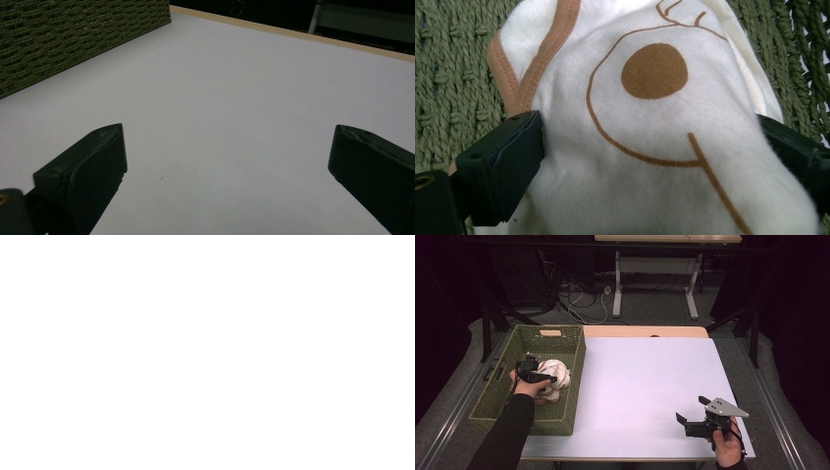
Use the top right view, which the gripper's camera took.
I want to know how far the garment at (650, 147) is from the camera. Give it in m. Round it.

0.06

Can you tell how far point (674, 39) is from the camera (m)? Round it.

0.08

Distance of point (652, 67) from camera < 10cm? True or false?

True.

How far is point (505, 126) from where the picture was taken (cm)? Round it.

8

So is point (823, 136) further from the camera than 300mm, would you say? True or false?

False.

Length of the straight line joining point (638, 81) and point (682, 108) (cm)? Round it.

2

